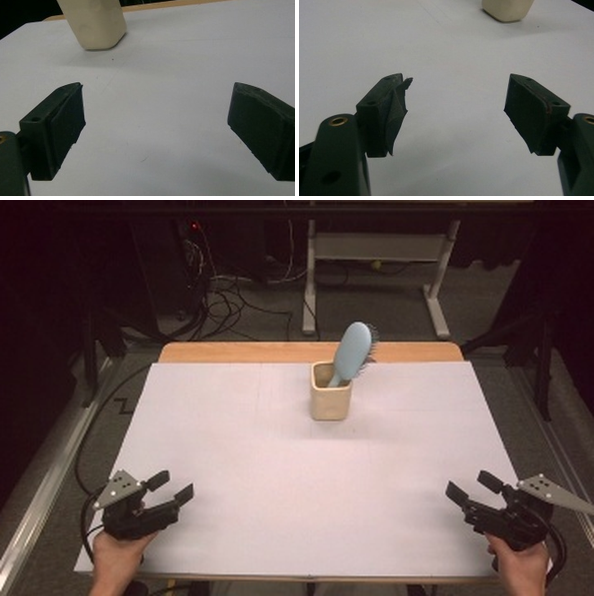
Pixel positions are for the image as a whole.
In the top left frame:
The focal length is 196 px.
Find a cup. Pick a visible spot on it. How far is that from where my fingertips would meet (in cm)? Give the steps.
Where the fingertips would meet: pixel (155, 99), depth ≈ 11.2 cm
Cup: pixel (93, 19), depth ≈ 31.5 cm
Ahead = object depth - fingertip depth = 31.5 - 11.2 = 20.3 cm
Right of the fingertips ≈ -8.5 cm
Down from the fingertips ≈ -11.9 cm
Straight-line distance = √(ahead² + right² + down²) = √(20.3² + (-8.5)² + (-11.9)²) = 25.0 cm
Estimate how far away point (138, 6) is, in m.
0.561
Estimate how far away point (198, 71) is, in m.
0.249
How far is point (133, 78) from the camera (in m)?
0.274
